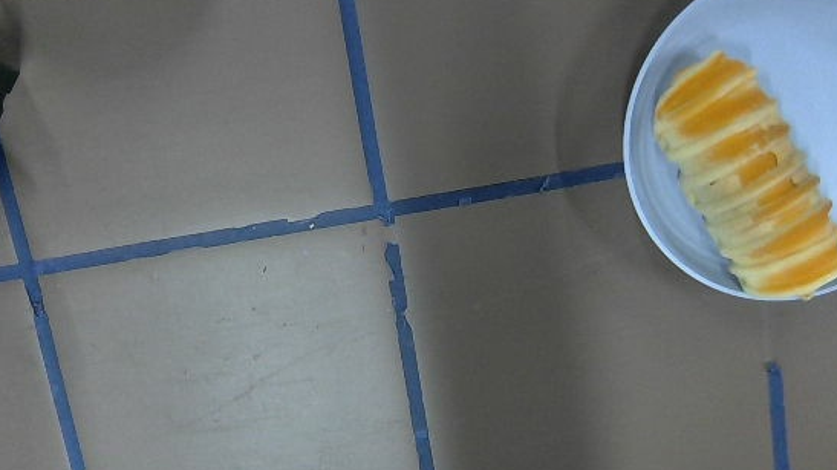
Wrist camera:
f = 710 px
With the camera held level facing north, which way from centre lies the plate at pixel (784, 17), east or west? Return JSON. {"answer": "east"}
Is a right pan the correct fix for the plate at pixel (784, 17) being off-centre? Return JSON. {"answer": "yes"}
